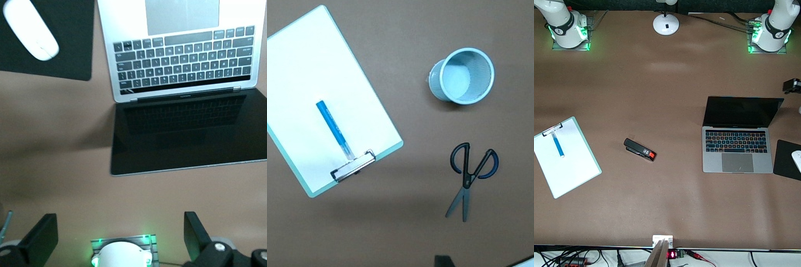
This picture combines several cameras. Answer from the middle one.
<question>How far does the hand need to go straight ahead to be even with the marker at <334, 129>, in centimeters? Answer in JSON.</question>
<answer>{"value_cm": 42.4}</answer>
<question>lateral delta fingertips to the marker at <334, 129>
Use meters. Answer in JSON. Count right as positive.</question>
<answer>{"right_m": -0.051}</answer>
